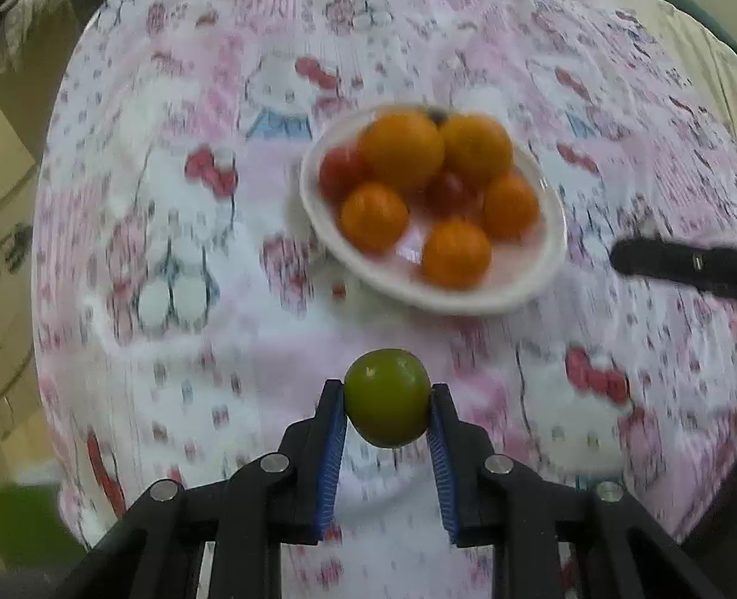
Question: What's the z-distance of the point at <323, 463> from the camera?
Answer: about 0.09 m

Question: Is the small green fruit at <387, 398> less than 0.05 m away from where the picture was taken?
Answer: no

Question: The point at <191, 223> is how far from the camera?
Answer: about 0.21 m

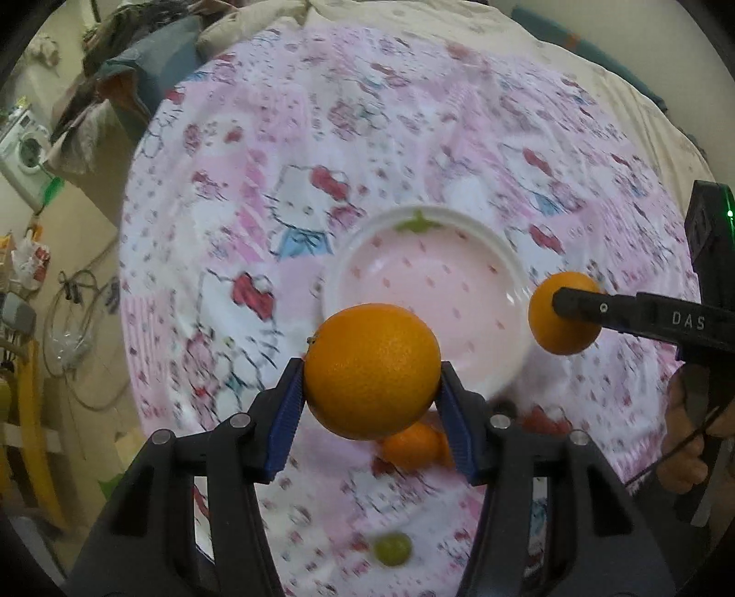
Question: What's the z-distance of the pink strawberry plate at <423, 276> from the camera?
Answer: about 0.28 m

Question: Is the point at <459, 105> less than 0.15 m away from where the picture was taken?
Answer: no

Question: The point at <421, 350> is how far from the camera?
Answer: about 0.10 m

